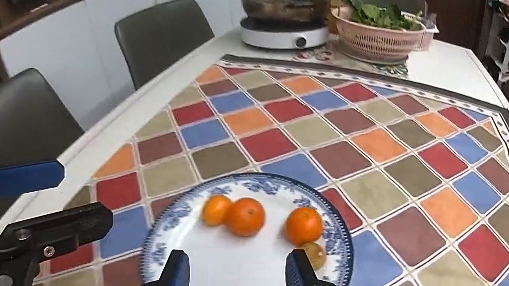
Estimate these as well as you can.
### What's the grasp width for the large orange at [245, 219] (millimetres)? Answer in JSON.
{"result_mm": 38}

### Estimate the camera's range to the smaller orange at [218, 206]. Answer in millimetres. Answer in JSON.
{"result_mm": 322}

